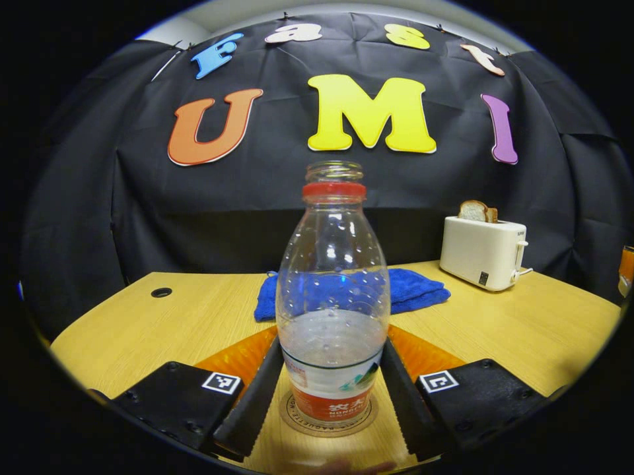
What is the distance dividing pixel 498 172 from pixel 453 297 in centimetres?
46.0

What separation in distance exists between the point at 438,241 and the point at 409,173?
21.8 centimetres

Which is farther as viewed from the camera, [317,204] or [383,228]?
[383,228]

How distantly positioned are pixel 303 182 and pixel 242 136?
21.1 centimetres

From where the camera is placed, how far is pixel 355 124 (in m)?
0.426

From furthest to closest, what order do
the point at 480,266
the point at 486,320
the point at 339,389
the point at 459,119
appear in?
the point at 459,119, the point at 480,266, the point at 486,320, the point at 339,389

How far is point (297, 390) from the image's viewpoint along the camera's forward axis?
10.1cm

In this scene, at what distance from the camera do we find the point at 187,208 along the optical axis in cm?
44.7

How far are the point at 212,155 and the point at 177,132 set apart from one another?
18.2 centimetres

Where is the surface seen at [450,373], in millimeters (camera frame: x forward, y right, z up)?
(58, 55, -66)

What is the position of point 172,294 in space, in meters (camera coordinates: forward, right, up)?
(0.355, -0.309, -0.133)

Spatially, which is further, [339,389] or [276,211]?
[276,211]

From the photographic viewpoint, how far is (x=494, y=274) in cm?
28.9

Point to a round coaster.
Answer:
(327, 429)

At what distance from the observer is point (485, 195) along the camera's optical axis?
44.4 cm

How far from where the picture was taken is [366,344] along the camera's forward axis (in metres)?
0.092

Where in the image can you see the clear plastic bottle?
(333, 297)

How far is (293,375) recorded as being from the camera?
0.100m

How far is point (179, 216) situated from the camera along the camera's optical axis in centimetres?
45.3
